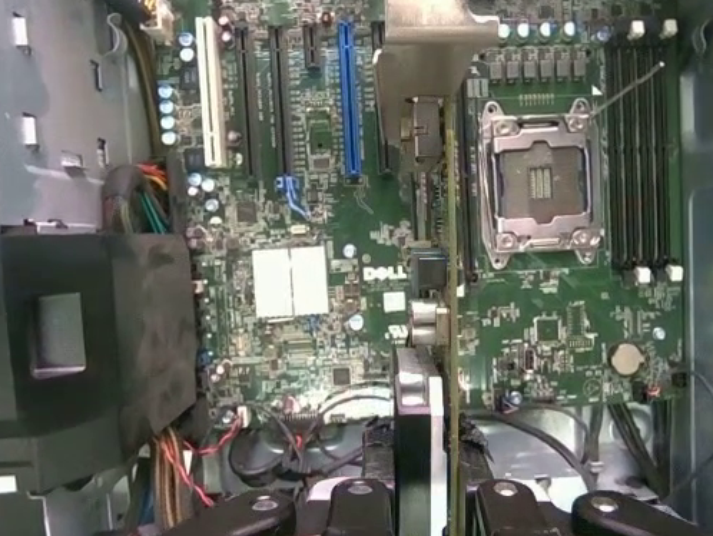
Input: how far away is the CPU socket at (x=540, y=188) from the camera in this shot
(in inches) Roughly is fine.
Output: ~14in
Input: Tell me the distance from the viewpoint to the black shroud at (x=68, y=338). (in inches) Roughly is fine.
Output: ~9in
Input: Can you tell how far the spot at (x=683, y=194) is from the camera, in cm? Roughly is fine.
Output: ~34cm
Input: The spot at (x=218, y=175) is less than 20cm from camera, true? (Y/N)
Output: N
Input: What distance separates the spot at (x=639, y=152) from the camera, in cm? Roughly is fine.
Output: ~34cm
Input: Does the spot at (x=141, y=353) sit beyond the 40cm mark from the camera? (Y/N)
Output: N
